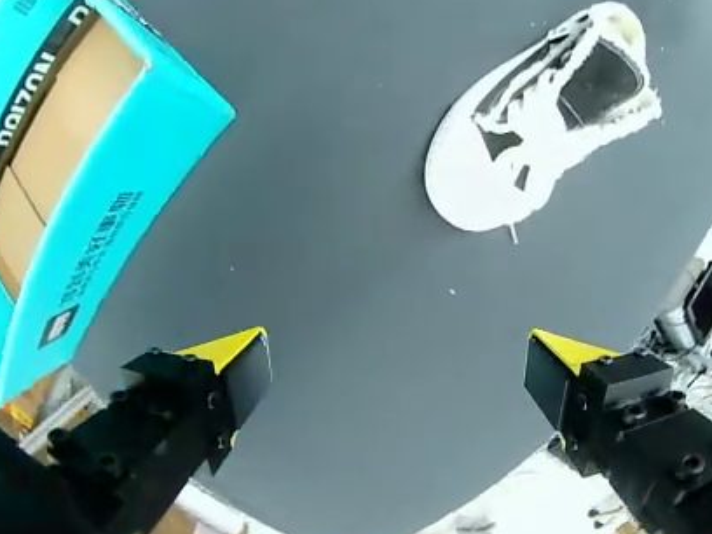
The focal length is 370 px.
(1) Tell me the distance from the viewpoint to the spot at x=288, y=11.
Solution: Approximately 25.7 centimetres.
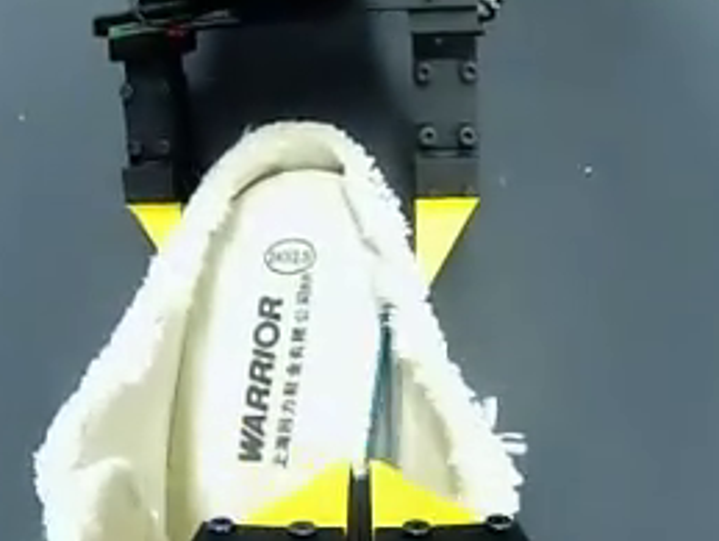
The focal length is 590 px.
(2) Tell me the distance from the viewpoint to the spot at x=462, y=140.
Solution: Approximately 17.4 centimetres.
